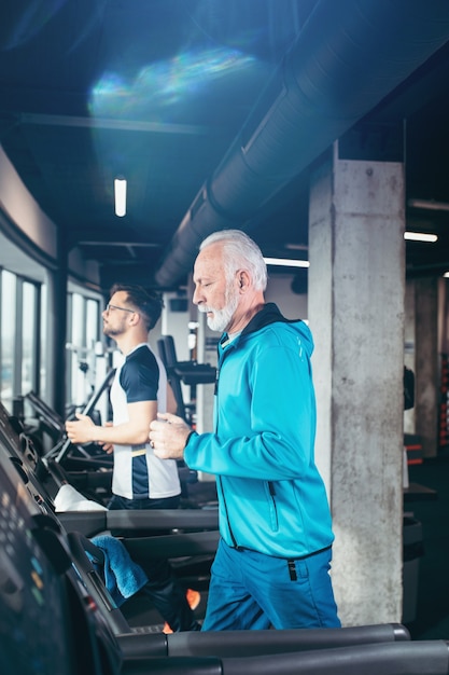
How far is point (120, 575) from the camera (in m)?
1.716
